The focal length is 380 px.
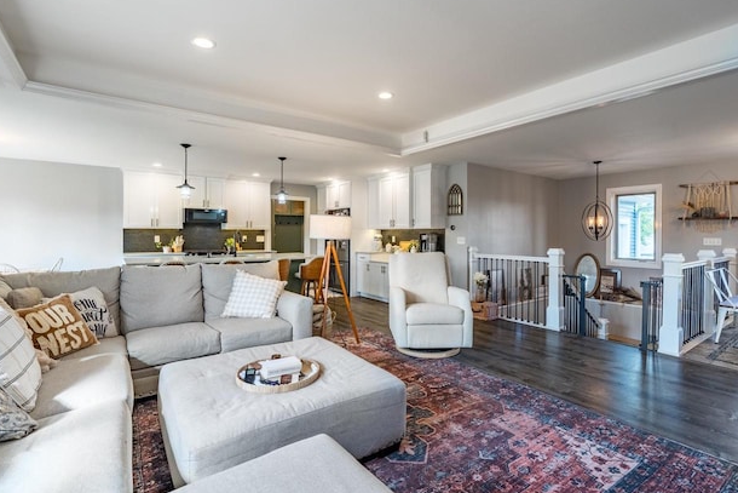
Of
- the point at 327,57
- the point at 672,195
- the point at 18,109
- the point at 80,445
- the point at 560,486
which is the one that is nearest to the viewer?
the point at 80,445

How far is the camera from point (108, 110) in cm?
360

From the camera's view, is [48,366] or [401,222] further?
[401,222]

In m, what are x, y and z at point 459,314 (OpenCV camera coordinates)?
(0.90, 0.68, 3.80)

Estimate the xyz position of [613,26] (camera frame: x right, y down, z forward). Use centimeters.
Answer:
(161, -145, 252)

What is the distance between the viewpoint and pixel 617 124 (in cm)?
397

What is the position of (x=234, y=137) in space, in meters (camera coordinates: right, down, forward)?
(-1.57, -1.26, 4.46)

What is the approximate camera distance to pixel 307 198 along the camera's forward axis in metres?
8.64

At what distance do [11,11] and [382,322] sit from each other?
4.58m

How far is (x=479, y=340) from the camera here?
4392 mm

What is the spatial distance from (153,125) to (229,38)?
186 cm

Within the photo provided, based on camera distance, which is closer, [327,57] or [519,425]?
[519,425]

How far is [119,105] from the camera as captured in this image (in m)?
3.39

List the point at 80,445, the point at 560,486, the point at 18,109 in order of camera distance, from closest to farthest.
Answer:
the point at 80,445, the point at 560,486, the point at 18,109

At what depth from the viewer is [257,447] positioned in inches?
64.7

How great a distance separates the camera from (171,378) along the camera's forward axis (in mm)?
2127

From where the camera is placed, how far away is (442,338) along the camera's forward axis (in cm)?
380

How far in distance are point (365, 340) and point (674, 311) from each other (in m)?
3.22

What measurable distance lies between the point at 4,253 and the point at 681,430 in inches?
339

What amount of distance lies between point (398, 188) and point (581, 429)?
479 cm

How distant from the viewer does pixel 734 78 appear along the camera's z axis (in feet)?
9.17

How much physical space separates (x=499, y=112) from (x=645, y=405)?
2.91 metres

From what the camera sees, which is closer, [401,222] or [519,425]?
[519,425]
